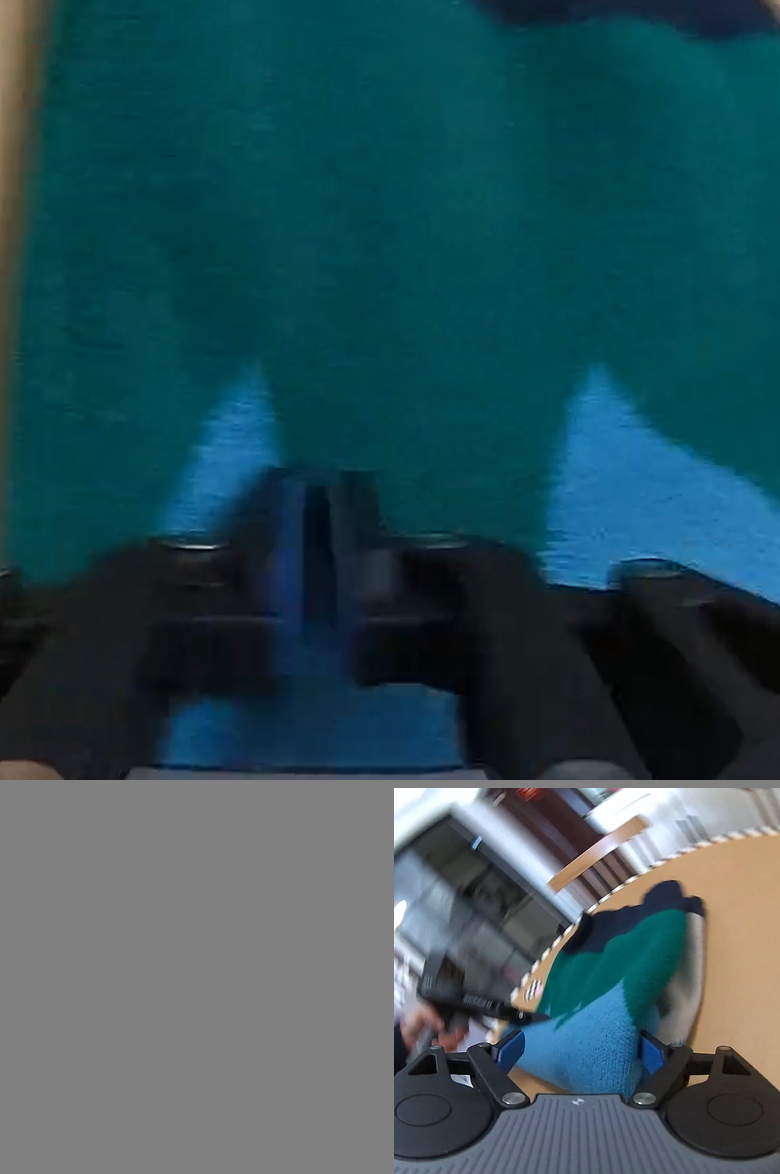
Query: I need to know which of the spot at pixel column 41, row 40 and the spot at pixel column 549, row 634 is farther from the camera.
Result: the spot at pixel column 41, row 40
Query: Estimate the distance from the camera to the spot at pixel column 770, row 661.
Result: 8.2 cm
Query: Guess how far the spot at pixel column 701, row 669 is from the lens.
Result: 7.6 cm
